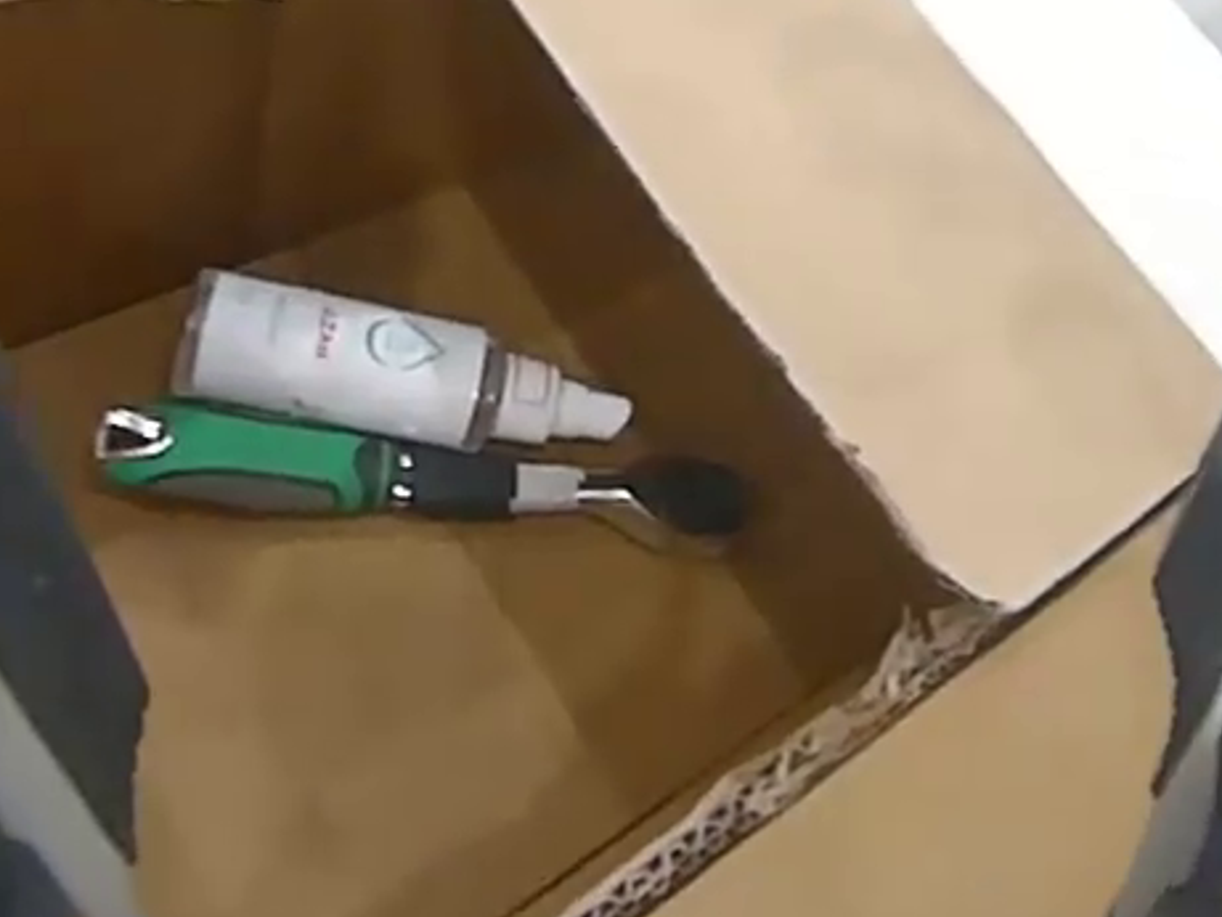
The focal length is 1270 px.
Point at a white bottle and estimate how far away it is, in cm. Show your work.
Position in the image: (277, 348)
Edges: (188, 329), (629, 418)
Size in the image = sqrt((629 - 188)^2 + (418 - 329)^2) = 450 px
Physical size: about 13.9 cm
Depth = focal length * physical size / size in the image = 1270 * 13.9 / 450 = 39.2 cm
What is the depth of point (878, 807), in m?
0.222
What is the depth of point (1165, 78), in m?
0.654
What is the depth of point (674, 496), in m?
0.401
